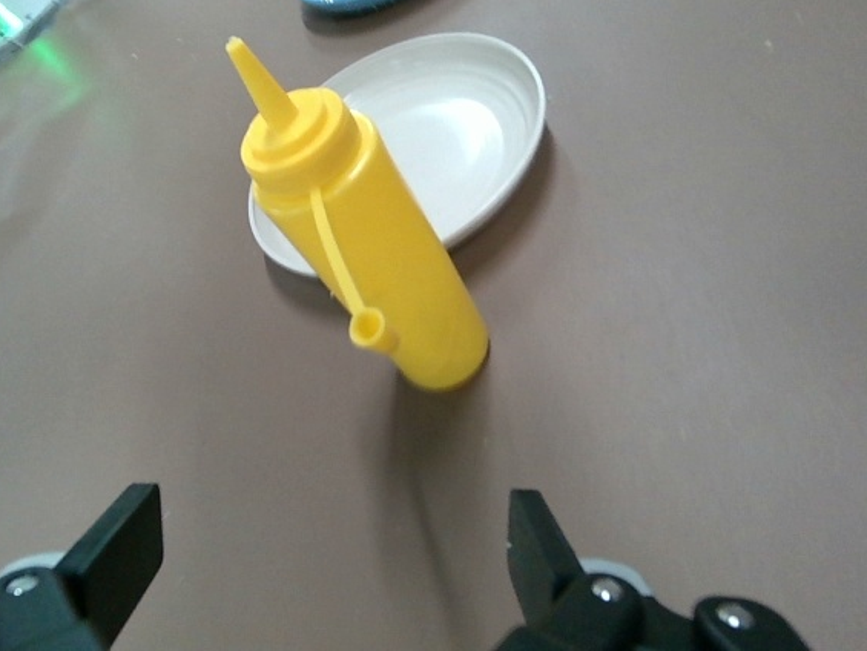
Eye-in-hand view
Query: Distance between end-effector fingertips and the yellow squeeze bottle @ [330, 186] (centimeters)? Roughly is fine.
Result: 9
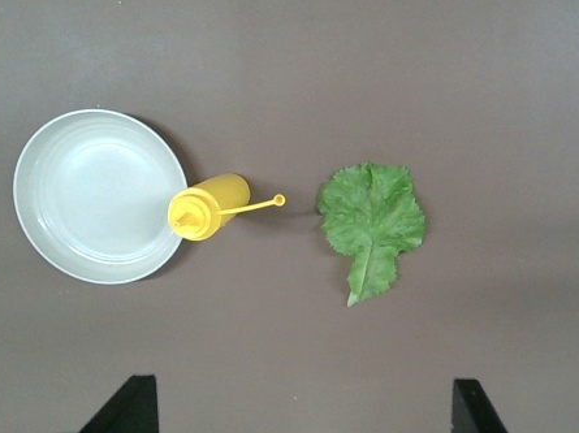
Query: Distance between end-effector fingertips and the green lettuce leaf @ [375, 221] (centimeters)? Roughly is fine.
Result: 41
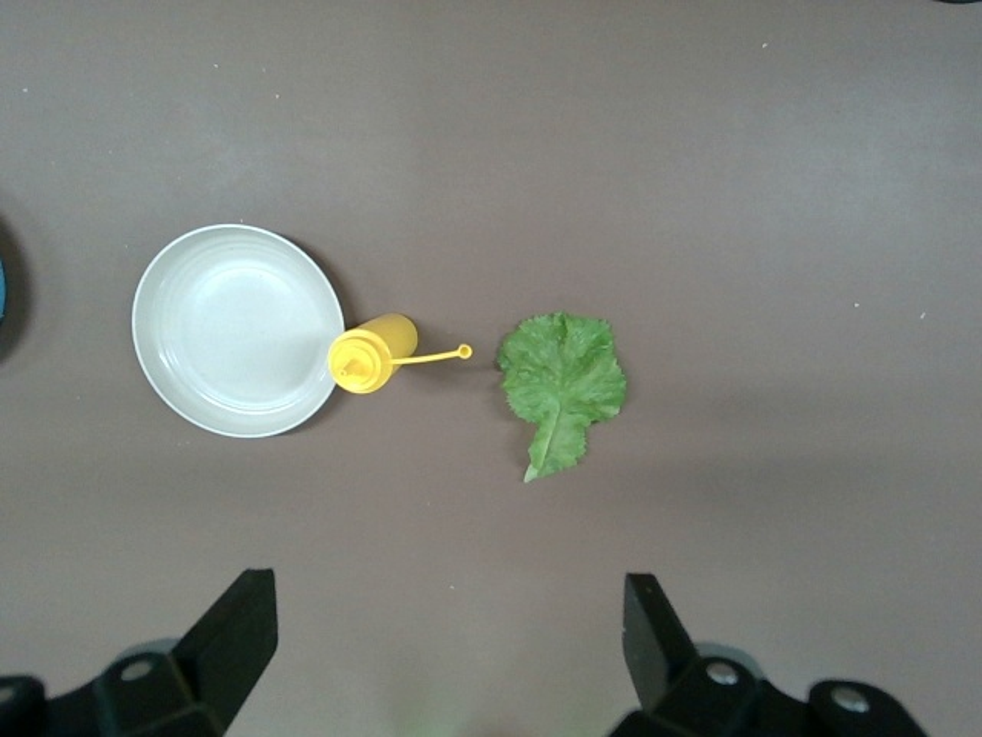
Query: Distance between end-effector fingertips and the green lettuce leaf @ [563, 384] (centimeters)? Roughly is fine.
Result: 41
